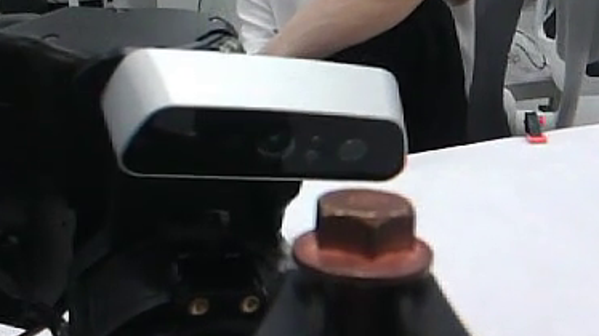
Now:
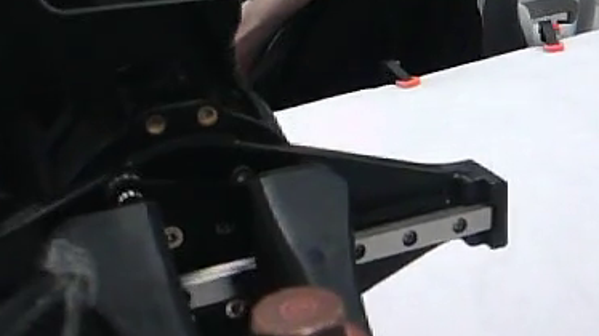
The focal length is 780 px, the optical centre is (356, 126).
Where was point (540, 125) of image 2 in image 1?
[519, 218]
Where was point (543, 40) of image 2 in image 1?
[527, 131]
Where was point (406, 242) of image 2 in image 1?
moved
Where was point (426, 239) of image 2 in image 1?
moved
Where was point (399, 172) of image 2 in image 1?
moved
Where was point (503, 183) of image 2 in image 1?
moved
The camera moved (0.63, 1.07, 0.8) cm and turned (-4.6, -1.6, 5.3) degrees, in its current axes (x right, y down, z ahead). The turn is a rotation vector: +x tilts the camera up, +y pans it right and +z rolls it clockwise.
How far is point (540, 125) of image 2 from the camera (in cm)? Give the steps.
Same point in image 1: (519, 218)
Lens distortion: small
With the camera's turn undone = (519, 218) rotated by (4.6, 1.6, -5.3) degrees = (546, 139)
Parallax in y = 139 - 125 = 14 px
Pixels from centre = 139 - 126 = 13 px
Depth = (focal length × move down - pixels from centre × move ahead) / parallax = (780 × 1.07 - 13 × 0.8) / 14 = (834.6 - 10.4) / 14 = 824.2 / 14 = 58.9 cm
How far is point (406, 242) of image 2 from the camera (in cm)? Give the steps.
Same point in image 1: it moved, so can't triangulate
Depth ≈ 18.5 cm
